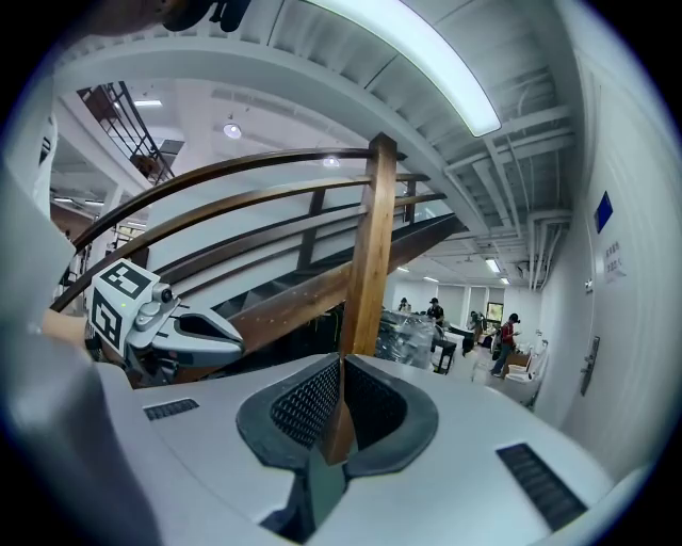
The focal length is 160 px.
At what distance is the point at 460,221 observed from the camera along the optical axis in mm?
1833

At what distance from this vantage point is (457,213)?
169.3 cm

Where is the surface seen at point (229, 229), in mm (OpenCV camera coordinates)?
(-1341, -513, 1642)

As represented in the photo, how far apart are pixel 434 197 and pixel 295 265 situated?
179.9 cm

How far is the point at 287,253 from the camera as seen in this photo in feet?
6.691

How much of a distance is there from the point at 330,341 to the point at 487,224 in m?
2.629

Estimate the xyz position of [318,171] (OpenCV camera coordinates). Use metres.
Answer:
(-0.376, -1.539, 2.178)

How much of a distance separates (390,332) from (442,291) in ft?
14.022

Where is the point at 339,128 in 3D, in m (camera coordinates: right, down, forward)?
(-0.039, -1.560, 1.390)

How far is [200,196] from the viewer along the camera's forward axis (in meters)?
1.446

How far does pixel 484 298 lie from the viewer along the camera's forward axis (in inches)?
149.55

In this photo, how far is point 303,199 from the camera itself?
210.7cm

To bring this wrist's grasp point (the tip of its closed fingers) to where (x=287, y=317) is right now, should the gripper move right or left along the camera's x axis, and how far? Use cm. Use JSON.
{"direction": "left", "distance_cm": 27.4}

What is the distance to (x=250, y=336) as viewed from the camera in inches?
26.83

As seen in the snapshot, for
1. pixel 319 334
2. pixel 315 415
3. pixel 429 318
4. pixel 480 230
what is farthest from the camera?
pixel 480 230

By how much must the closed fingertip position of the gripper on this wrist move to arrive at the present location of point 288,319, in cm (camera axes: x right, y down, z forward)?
(-27.0, 18.1, 66.7)

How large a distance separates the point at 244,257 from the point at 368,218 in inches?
63.34

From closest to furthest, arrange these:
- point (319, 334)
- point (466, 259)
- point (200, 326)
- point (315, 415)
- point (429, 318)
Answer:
1. point (315, 415)
2. point (200, 326)
3. point (319, 334)
4. point (429, 318)
5. point (466, 259)

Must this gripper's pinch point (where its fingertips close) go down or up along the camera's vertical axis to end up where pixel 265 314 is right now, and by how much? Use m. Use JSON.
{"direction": "down", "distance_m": 0.145}

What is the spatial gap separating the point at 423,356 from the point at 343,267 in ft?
3.809

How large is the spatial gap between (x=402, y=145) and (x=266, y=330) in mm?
1523

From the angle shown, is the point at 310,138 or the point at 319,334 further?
the point at 310,138

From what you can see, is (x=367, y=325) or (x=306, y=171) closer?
(x=367, y=325)

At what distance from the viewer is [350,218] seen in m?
0.853

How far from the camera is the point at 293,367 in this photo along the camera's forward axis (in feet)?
0.284

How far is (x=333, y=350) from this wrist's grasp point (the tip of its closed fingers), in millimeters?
1406

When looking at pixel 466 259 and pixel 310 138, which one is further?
pixel 466 259
